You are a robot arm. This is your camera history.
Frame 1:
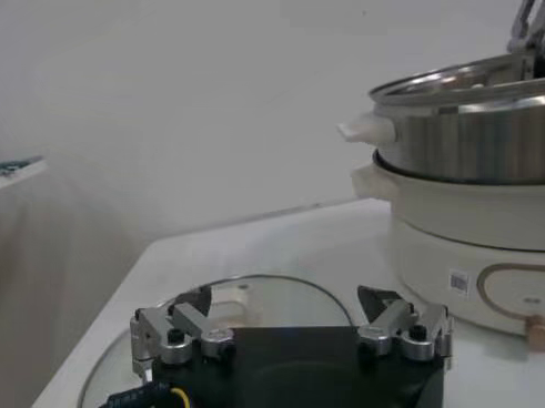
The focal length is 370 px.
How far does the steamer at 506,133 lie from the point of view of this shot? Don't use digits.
Two hundred fifty-six millimetres.
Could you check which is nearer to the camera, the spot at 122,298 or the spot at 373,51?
The spot at 122,298.
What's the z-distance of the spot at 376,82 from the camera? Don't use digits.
Six hundred forty-five millimetres.
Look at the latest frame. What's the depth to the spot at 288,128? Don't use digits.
Six hundred seventy-one millimetres.
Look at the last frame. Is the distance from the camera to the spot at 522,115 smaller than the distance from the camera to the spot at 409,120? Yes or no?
Yes.
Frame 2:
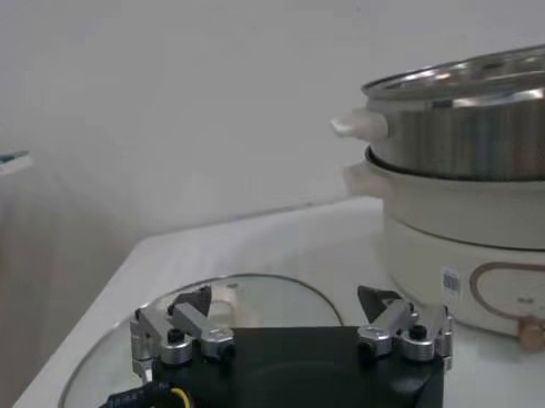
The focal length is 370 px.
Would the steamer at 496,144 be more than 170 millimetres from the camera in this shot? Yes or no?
Yes.
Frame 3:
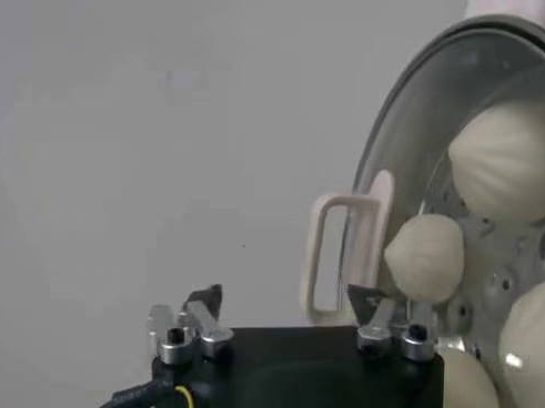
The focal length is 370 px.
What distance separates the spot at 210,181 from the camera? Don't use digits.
Five hundred twenty-one millimetres.
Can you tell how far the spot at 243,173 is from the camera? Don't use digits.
Five hundred twenty-three millimetres.
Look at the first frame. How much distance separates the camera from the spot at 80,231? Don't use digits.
Seven hundred thirty-seven millimetres.
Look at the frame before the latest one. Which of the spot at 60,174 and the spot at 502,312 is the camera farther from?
The spot at 60,174.
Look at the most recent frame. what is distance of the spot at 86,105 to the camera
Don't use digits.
Five hundred three millimetres.
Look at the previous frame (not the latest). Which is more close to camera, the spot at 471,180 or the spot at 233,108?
The spot at 471,180.
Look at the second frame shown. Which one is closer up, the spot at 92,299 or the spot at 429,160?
The spot at 429,160.
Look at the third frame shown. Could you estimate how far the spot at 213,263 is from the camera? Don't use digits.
Five hundred thirty-nine millimetres.
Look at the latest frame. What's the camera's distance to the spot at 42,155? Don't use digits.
Five hundred six millimetres.
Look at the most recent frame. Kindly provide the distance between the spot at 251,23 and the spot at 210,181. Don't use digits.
Two hundred twenty millimetres.
